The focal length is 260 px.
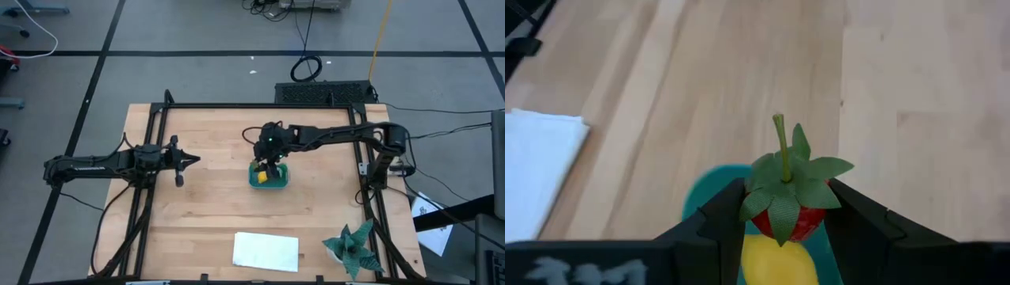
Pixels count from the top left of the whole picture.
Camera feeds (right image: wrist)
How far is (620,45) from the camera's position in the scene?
32.0 cm

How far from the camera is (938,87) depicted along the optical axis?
219 mm

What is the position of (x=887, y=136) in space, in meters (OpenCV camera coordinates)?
(0.107, -0.005, 0.211)

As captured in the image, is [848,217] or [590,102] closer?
[848,217]

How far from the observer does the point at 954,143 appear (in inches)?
7.82

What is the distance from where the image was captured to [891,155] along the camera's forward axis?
205mm

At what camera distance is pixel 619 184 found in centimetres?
24.3

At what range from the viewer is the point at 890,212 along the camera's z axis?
7.2cm

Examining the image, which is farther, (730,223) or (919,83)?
(919,83)

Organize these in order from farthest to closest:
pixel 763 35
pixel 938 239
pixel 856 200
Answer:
pixel 763 35
pixel 856 200
pixel 938 239

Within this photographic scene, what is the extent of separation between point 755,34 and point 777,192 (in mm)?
243

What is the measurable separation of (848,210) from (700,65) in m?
0.247

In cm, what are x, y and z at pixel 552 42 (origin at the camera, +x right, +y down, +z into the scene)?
(-28.3, -13.9, 34.9)

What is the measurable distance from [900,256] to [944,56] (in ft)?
0.804

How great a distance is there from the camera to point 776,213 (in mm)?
81

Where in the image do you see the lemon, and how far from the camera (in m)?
[776,261], 0.155 m

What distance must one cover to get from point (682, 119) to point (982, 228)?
0.259 meters

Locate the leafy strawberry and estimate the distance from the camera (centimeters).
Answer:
(790, 207), 8.0 centimeters

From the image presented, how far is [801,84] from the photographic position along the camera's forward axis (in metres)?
0.246
